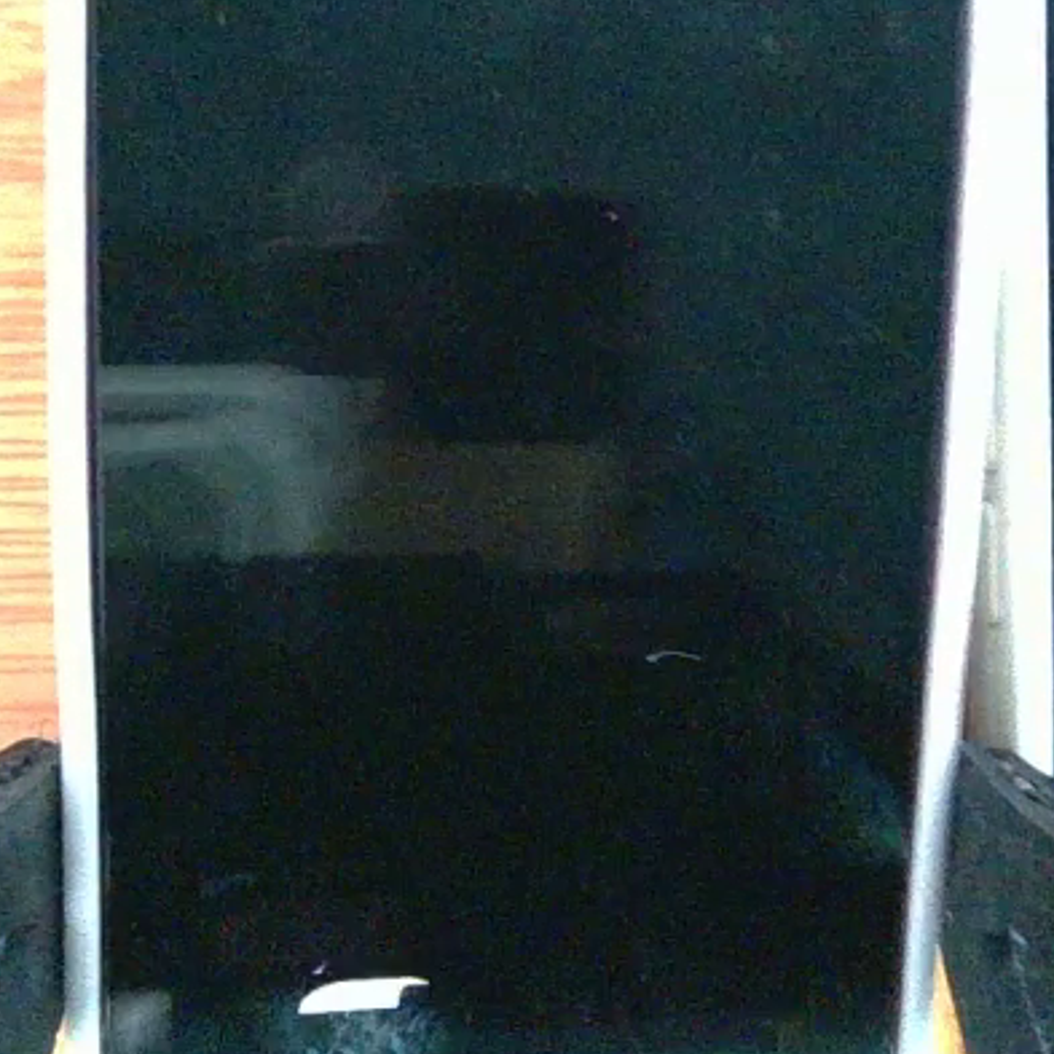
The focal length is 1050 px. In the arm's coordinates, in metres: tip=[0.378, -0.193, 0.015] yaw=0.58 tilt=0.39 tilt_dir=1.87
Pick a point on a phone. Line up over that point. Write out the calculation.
Phone: pixel (505, 151)
Where the gripper would land: (513, 803)
Error right in the image ~ -0.002 m
Error up in the image ~ 0.057 m
Image right, in the arm's axes = (cos(yaw), sin(yaw)) = (cos(0.58), sin(0.58)) = (0.836, 0.548)
Image up, in the arm's axes = (-sin(yaw), cos(yaw)) = (-0.548, 0.836)
Move = error right * image right + error up * image up = -0.002 * (0.836, 0.548) + 0.057 * (-0.548, 0.836) = (-0.033, 0.047) m
New position = tip + move = (0.378, -0.193) + (-0.033, 0.047) = (0.345, -0.146) m
Distance to move = sqrt((-0.033)**2 + 0.047**2) = 0.057 m
Lined up before moving (within 0.02 m)? 0.057 >= 0.02, so no
